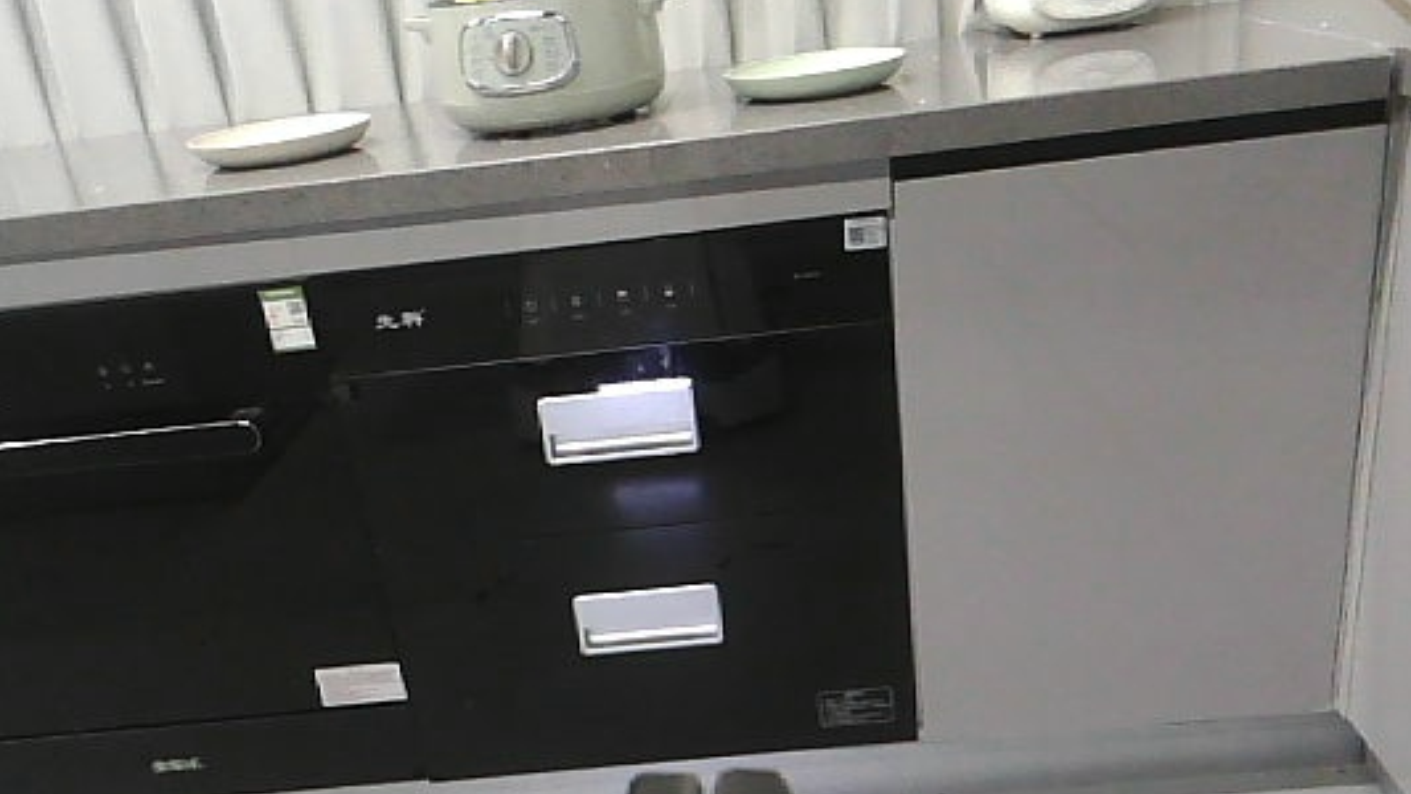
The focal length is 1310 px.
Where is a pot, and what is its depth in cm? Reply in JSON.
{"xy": [541, 59], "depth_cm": 130.4}
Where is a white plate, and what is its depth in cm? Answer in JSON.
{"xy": [747, 78], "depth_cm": 138.8}
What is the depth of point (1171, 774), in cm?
155.8
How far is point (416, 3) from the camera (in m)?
1.79
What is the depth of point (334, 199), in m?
1.30
